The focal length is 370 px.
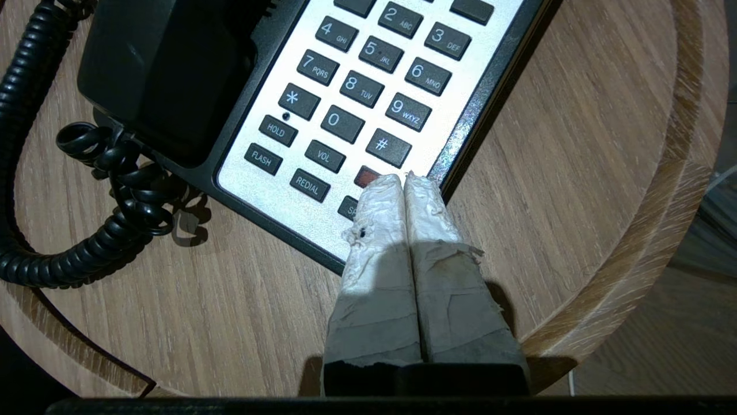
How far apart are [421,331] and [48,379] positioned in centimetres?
18.9

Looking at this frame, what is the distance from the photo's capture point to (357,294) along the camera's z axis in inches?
3.12

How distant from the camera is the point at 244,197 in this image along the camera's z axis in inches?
5.73

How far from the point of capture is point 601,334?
0.15m

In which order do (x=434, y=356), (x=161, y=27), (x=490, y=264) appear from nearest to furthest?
(x=434, y=356) < (x=161, y=27) < (x=490, y=264)

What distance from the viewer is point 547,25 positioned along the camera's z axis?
179 millimetres

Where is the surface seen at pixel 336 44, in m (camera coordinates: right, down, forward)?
(-0.013, -0.064, 0.143)

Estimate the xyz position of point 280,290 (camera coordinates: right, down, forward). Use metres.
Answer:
(-0.040, 0.036, 0.166)

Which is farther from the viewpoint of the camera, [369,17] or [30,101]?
[30,101]

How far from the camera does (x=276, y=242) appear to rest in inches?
6.72

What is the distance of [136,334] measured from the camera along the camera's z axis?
0.17 meters

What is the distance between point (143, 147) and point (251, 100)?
0.153ft

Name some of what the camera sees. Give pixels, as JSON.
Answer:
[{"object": "red key", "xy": [365, 174]}]

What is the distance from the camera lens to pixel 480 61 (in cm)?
13.5

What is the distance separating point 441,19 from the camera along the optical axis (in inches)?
5.43

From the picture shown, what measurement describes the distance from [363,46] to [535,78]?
0.290ft

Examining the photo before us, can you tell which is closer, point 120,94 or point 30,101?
point 120,94

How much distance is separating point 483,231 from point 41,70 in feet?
0.80
